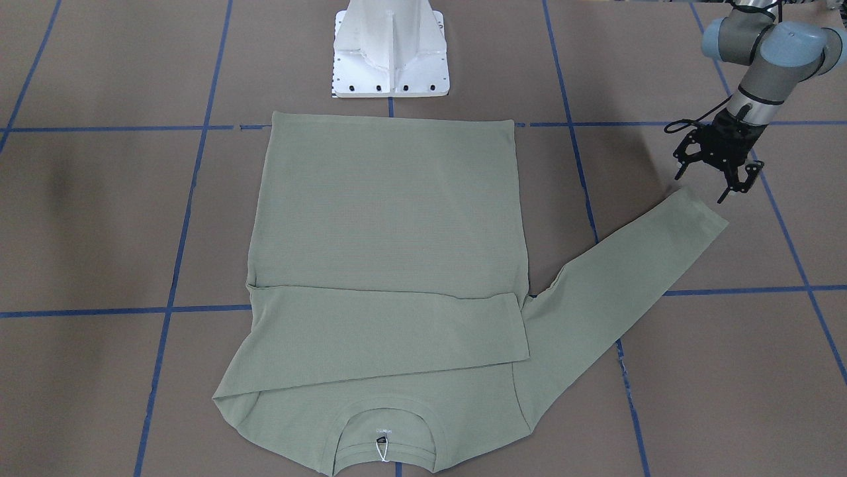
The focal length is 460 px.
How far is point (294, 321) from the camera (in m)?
0.81
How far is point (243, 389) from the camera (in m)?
0.75
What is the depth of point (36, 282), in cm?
81.7
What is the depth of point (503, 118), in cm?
101.6
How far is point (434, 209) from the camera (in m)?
0.92
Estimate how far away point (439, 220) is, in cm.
90.7
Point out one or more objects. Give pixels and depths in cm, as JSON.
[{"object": "green long-sleeve shirt", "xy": [397, 328], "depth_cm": 80.8}]
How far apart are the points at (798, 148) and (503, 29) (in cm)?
72.4
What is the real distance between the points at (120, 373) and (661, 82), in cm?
126.5
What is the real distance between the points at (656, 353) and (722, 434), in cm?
15.7
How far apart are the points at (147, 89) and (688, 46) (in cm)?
128.8
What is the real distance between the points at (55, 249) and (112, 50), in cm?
50.6
